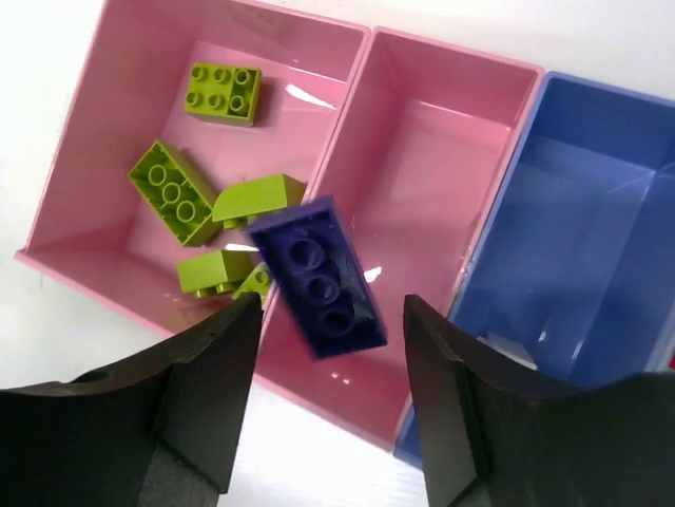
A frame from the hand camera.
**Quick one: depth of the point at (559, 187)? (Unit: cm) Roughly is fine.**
~22 centimeters

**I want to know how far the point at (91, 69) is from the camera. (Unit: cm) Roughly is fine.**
~22 centimeters

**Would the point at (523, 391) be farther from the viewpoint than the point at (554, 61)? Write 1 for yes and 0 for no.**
0

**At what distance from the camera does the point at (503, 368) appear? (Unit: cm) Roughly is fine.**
~8 centimeters

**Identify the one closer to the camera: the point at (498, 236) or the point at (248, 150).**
the point at (498, 236)

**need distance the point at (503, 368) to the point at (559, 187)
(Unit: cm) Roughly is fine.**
~17 centimeters

